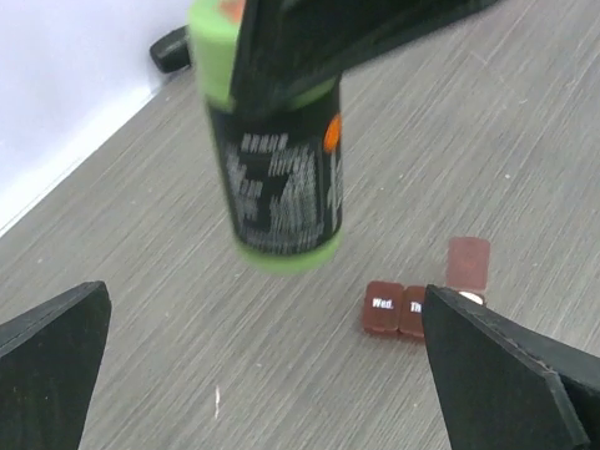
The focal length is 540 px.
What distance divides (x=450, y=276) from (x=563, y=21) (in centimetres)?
35.9

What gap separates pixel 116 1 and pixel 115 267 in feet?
1.013

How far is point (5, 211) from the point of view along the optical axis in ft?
1.906

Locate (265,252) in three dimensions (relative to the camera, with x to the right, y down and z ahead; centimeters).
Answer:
(-1.4, 1.1, 21.6)

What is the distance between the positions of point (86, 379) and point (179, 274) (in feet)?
1.189

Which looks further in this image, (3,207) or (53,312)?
(3,207)

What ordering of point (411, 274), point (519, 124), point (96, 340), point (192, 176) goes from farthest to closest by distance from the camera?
point (192, 176) → point (519, 124) → point (411, 274) → point (96, 340)

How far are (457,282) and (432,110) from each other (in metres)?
0.218

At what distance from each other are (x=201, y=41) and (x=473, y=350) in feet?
0.381

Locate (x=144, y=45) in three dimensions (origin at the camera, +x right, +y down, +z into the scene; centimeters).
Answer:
(-19.1, -21.9, 64.9)

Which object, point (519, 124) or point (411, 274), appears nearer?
point (411, 274)

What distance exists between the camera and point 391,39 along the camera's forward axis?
0.142 m

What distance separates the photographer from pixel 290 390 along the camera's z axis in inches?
15.82

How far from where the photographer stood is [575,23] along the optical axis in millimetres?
580

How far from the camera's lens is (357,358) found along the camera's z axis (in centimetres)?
40.7

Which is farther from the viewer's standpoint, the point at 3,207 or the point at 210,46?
the point at 3,207

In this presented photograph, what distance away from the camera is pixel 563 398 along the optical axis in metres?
0.080

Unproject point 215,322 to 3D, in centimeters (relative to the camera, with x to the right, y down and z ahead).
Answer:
(-7.2, 8.2, 44.9)

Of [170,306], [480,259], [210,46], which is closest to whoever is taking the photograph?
[210,46]

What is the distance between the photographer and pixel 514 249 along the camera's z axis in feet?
1.428

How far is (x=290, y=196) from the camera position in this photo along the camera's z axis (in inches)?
7.73

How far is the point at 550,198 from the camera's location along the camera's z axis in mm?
457

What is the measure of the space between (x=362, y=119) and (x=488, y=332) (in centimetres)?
47.0
